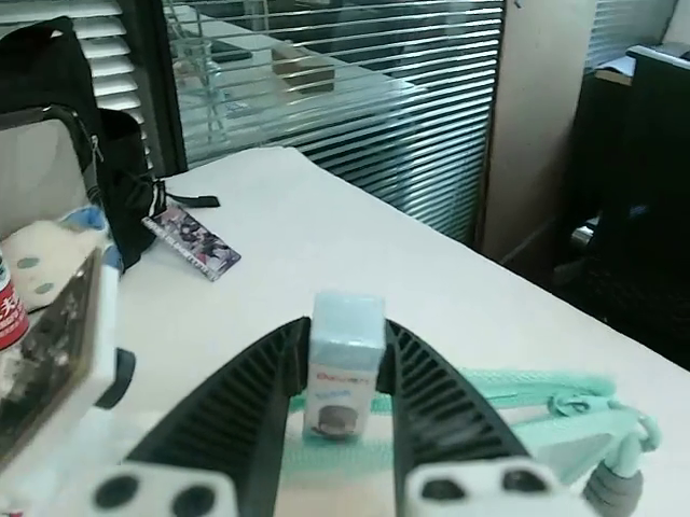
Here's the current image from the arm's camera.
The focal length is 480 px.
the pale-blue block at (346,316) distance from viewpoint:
13.2 centimetres
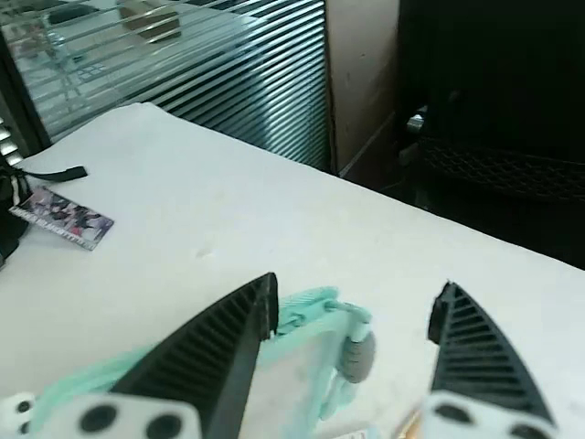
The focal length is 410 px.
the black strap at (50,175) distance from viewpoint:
55.8 centimetres
